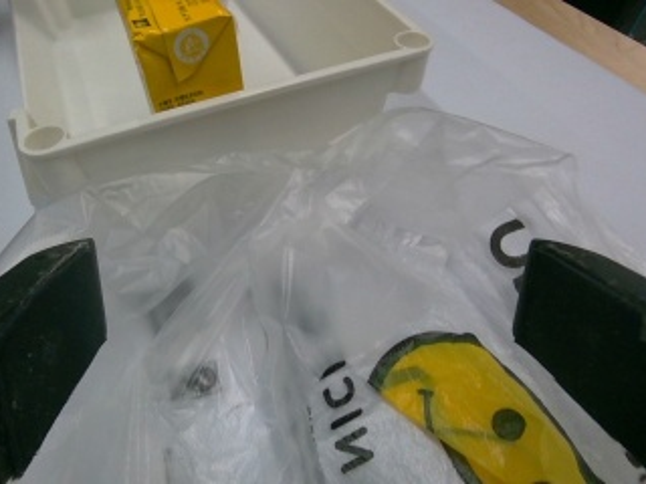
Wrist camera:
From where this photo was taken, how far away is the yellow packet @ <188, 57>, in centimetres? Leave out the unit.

17

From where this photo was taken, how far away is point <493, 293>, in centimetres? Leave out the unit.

22

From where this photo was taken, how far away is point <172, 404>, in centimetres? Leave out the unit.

18

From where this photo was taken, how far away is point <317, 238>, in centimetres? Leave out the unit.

19

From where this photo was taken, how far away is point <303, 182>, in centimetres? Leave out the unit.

20

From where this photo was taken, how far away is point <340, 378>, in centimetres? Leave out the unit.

19

